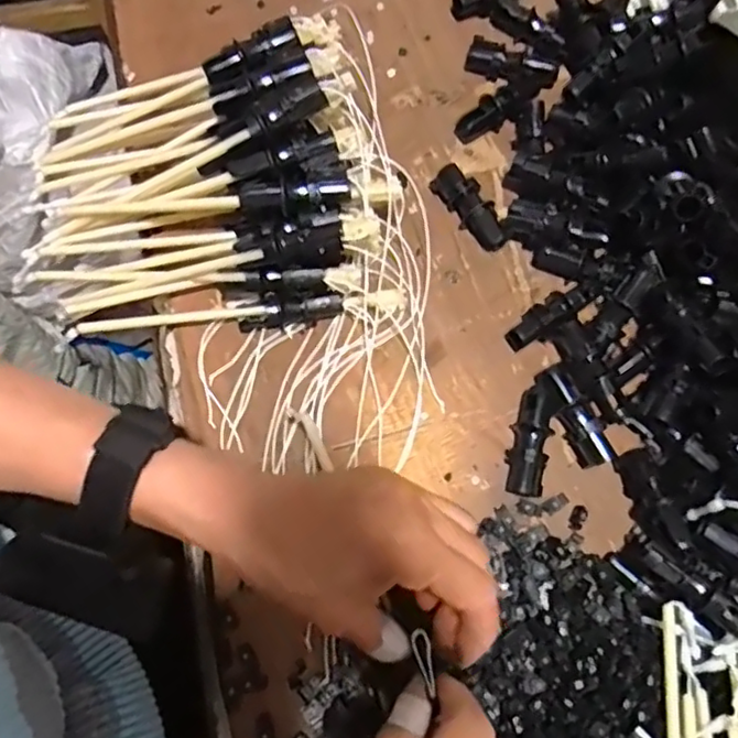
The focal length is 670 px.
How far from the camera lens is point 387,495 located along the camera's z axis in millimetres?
289

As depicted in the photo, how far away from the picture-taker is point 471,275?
0.46m

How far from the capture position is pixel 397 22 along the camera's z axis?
509mm

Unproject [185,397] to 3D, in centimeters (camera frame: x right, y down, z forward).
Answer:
(-11.4, 1.8, 41.8)

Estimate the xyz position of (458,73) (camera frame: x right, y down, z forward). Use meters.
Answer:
(0.067, -0.220, 0.498)

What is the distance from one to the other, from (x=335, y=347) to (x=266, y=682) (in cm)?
20.0

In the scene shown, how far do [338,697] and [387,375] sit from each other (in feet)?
0.62

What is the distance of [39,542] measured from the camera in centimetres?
27.2

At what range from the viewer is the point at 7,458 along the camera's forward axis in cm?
28.0

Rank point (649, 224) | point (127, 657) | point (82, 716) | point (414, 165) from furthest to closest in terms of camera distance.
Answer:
point (414, 165), point (649, 224), point (127, 657), point (82, 716)

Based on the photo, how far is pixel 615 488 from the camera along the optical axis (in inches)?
16.43

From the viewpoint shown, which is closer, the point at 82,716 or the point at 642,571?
the point at 82,716

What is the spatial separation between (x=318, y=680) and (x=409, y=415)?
161mm

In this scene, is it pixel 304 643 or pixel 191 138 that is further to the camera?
pixel 191 138

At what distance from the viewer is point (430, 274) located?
0.45 metres

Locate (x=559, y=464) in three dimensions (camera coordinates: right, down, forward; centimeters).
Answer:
(11.9, 6.0, 42.1)

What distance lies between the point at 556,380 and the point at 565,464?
0.180 feet

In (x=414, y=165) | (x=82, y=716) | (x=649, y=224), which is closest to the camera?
(x=82, y=716)

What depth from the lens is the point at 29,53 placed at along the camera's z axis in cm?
58.6

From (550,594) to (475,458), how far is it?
8.9 centimetres

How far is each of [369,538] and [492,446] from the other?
167mm

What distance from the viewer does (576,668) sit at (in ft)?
1.18

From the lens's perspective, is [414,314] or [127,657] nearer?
[127,657]
